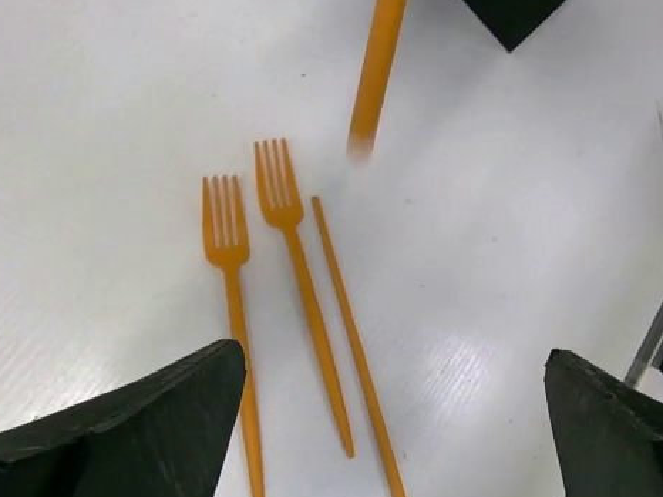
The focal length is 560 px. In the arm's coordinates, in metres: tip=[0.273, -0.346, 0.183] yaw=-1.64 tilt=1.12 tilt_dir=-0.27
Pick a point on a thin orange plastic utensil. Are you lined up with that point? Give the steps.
Thin orange plastic utensil: at (380, 432)
Going straight down, the gripper lands at: (285, 380)
Error right in the picture ≈ 0.055 m
Error up in the picture ≈ -0.027 m
Picture right, in the arm's axes = (cos(yaw), sin(yaw)) = (cos(-1.64), sin(-1.64)) = (-0.069, -0.998)
Picture up, in the arm's axes = (-sin(yaw), cos(yaw)) = (0.998, -0.069)
Move = error right × picture right + error up × picture up = 0.055 × (-0.069, -0.998) + (-0.027) × (0.998, -0.069) = (-0.031, -0.053) m
Goal = tip + move = (0.273, -0.346) + (-0.031, -0.053) = (0.242, -0.399) m
Length of the move = √((-0.031)² + (-0.053)²) = 0.061 m
Lined up (within 0.02 m)? 0.061 ≥ 0.02, so no
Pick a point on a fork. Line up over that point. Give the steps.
Fork: at (276, 184)
Going straight down, the gripper lands at: (285, 380)
Error right in the picture ≈ -0.011 m
Error up in the picture ≈ 0.106 m
Picture right, in the arm's axes = (cos(yaw), sin(yaw)) = (cos(-1.64), sin(-1.64)) = (-0.069, -0.998)
Picture up, in the arm's axes = (-sin(yaw), cos(yaw)) = (0.998, -0.069)
Move = error right × picture right + error up × picture up = -0.011 × (-0.069, -0.998) + 0.106 × (0.998, -0.069) = (0.107, 0.004) m
Goal = tip + move = (0.273, -0.346) + (0.107, 0.004) = (0.380, -0.342) m
Length of the move = √(0.107² + 0.004²) = 0.107 m
Lined up already (within 0.02 m)? 0.107 ≥ 0.02, so no
